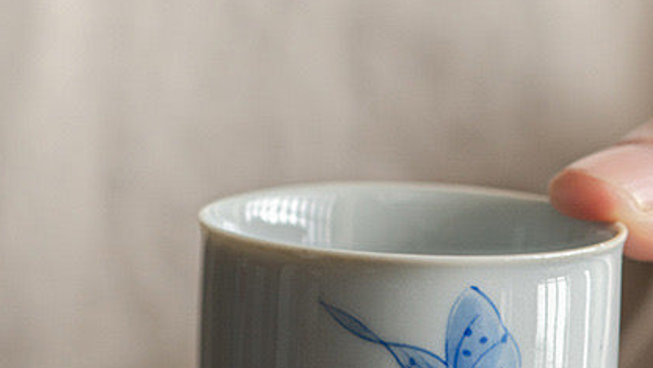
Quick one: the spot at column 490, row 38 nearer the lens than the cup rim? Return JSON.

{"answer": false}

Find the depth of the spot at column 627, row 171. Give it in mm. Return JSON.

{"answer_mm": 311}

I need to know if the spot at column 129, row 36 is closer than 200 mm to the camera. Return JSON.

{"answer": false}

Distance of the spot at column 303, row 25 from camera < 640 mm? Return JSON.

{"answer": true}

